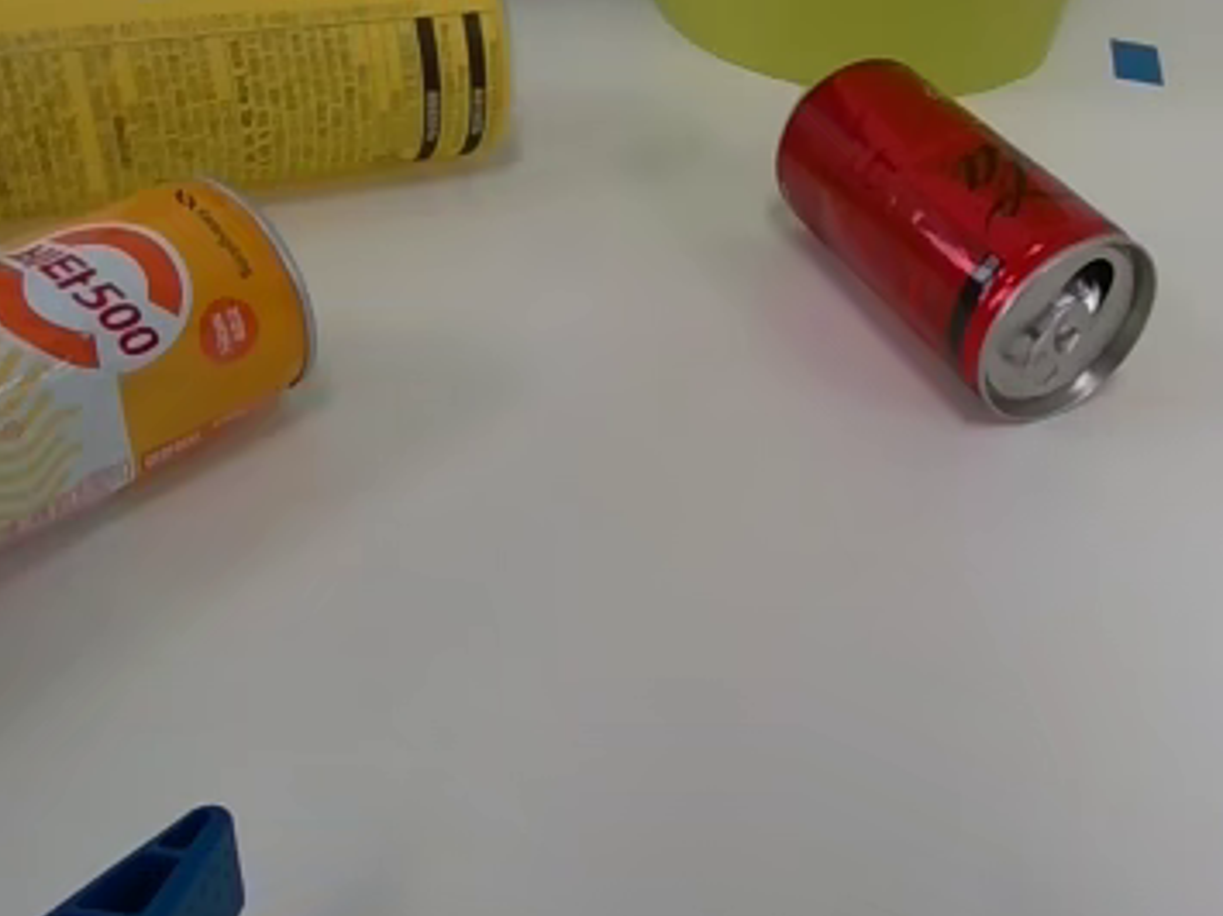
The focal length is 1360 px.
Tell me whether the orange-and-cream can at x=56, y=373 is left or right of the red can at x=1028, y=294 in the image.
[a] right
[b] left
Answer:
b
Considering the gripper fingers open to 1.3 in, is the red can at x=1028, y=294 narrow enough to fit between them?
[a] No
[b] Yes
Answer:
a
